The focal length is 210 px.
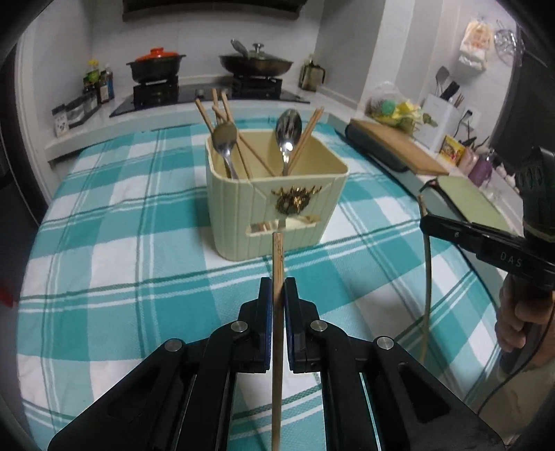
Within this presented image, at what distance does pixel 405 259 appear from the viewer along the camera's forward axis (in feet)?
1.06

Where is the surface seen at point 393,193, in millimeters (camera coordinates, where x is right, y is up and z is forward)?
(291, 91, 468)

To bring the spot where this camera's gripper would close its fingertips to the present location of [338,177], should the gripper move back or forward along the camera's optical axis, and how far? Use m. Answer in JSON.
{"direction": "forward", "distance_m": 0.093}

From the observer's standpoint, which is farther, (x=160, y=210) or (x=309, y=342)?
(x=160, y=210)

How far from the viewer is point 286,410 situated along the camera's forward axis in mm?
156

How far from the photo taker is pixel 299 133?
0.29 m

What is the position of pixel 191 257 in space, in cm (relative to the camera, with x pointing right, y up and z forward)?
(-11.1, -3.6, 26.7)

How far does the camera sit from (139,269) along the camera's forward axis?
23.7 centimetres

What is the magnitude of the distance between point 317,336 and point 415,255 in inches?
14.03

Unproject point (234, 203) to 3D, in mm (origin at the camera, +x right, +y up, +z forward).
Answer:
(-40, 25, 204)

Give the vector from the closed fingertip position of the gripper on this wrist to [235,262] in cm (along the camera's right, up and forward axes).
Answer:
(-5.2, -0.8, 14.3)

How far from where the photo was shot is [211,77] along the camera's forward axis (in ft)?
2.92

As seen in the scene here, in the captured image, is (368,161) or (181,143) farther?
(368,161)

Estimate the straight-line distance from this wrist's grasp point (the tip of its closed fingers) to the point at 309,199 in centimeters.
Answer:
12.8

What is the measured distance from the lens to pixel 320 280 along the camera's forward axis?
0.27 meters

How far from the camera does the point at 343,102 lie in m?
0.87

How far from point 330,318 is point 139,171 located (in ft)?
1.46

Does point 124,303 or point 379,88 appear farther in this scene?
point 379,88

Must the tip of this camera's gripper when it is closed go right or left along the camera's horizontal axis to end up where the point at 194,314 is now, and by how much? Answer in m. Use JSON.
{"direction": "left", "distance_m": 0.091}

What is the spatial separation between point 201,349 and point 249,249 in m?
0.20

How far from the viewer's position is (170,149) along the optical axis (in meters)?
0.45

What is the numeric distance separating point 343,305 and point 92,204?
0.46 meters

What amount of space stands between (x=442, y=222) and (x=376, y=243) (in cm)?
18.9

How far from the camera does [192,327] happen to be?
0.671ft

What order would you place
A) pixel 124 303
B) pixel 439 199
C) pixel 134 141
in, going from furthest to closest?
pixel 134 141 → pixel 439 199 → pixel 124 303

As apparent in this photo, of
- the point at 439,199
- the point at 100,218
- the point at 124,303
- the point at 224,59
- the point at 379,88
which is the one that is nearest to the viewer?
the point at 124,303

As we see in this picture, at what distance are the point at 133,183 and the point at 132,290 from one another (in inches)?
9.43
